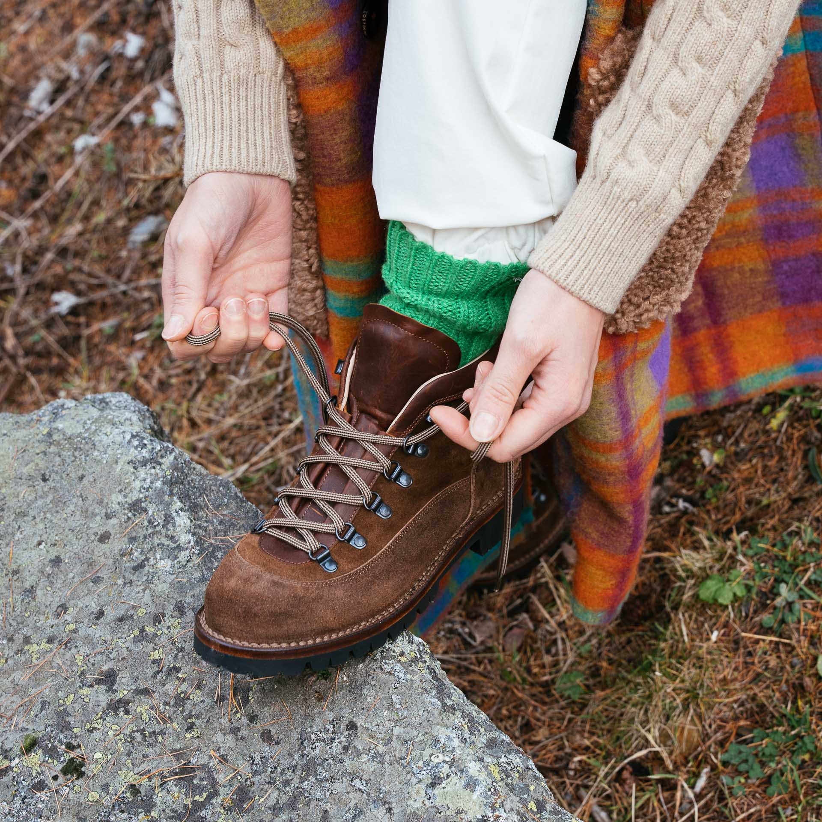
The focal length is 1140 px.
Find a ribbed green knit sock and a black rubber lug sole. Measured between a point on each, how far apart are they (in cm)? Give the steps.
Ribbed green knit sock: at (449, 291), depth ≈ 81.8 cm
Black rubber lug sole: at (367, 644), depth ≈ 80.9 cm
Offset in the image plane ≈ 25.9 cm
Depth offset = 81.8 − 80.9 = 0.9 cm
Total distance = √(offset in the image plane² + depth offset²) = √(25.9² + 0.9²) = 25.9 cm
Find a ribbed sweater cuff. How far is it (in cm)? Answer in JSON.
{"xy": [600, 245], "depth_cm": 76.7}
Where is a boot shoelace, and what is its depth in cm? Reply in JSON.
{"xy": [349, 464], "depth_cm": 83.8}
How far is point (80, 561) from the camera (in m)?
0.884
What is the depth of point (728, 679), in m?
1.030
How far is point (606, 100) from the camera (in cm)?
79.7
